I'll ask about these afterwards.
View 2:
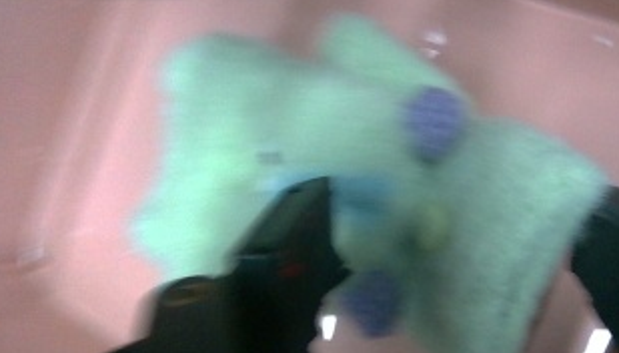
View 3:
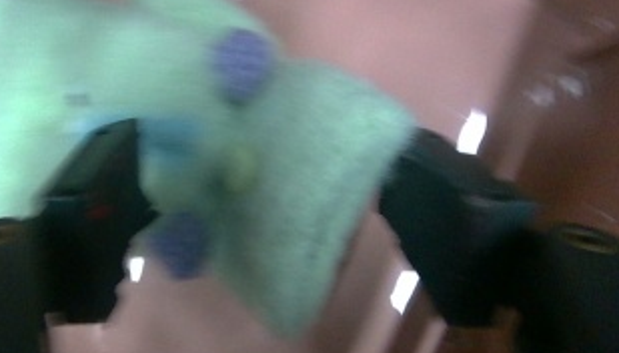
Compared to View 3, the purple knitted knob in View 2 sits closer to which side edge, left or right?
right
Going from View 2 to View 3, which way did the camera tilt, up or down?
down
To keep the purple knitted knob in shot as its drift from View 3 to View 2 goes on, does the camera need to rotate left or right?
right
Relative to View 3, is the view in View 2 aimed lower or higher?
higher
